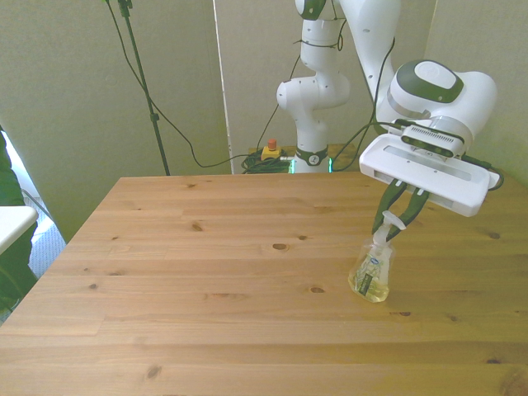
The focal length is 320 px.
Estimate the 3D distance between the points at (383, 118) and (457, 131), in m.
0.154
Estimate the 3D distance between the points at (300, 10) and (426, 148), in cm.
50.6
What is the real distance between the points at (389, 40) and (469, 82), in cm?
20.5
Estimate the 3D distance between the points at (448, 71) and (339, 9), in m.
0.373
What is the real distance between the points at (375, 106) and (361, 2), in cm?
20.3
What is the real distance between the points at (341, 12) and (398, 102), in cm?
37.1
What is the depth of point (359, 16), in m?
0.651
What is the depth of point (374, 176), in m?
0.574
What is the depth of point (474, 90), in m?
0.542
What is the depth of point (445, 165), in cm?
51.5
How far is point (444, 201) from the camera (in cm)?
51.2
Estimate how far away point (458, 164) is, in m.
0.507
